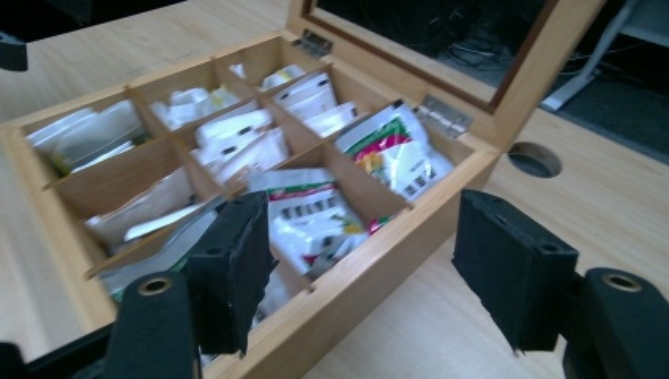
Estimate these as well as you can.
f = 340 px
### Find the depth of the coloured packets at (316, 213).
0.201 m.

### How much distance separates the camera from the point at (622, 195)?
0.294 m.

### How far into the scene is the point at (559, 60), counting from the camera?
0.185 m.

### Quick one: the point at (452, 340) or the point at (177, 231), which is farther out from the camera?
The point at (452, 340).

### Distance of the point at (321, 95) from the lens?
0.274 m.

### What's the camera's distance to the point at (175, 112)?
0.251 m.

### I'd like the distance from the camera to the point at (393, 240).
0.169 m.

